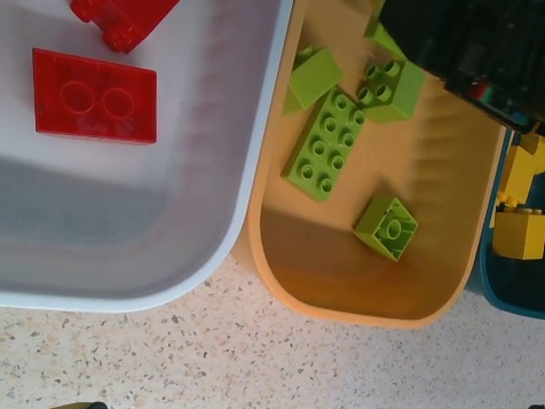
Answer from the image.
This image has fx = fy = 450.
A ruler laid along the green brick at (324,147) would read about 6.4 centimeters.
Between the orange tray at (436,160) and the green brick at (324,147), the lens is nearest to the green brick.
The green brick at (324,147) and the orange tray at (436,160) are 9.4 centimeters apart.
